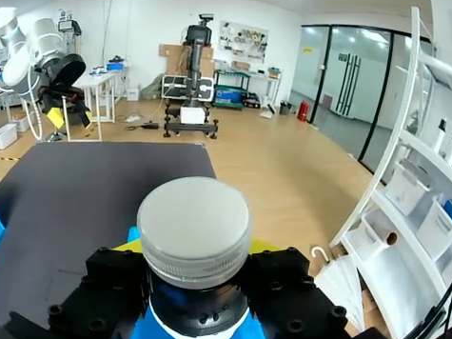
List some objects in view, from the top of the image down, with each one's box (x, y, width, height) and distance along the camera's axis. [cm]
cardboard box: [159, 44, 55, 15], 333.8 cm
white table: [73, 70, 54, 53], 181.5 cm
white table: [248, 72, 35, 36], 427.2 cm
red fire extinguisher: [297, 101, 12, 21], 378.1 cm
white plastic bin: [352, 210, 36, 51], 88.9 cm
white umbrella: [311, 247, 53, 84], 91.0 cm

